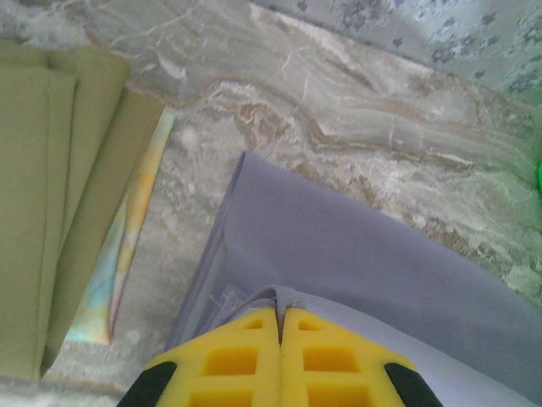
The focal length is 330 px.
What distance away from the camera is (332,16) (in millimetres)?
352

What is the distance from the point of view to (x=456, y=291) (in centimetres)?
33.4

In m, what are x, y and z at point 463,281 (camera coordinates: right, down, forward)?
(0.193, 0.080, 0.338)

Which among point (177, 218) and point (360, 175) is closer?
point (177, 218)

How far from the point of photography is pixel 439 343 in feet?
1.041

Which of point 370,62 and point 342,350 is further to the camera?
point 370,62

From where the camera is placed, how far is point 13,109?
20.3 centimetres

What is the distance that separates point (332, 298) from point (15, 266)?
0.772ft

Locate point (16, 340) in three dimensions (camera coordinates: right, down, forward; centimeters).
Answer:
(-14.1, 7.4, 18.0)

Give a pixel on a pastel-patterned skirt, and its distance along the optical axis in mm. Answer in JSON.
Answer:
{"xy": [127, 246], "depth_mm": 262}

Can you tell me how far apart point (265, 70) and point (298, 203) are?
5.50 inches

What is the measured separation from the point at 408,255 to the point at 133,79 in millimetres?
309

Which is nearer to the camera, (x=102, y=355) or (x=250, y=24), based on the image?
(x=102, y=355)

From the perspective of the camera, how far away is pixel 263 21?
346 millimetres

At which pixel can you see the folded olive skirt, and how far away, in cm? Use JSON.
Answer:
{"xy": [51, 212], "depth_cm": 19.7}

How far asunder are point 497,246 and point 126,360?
39.2 cm

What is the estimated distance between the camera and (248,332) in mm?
76

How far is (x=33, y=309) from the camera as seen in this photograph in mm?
184

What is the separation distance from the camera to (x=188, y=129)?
30.1cm
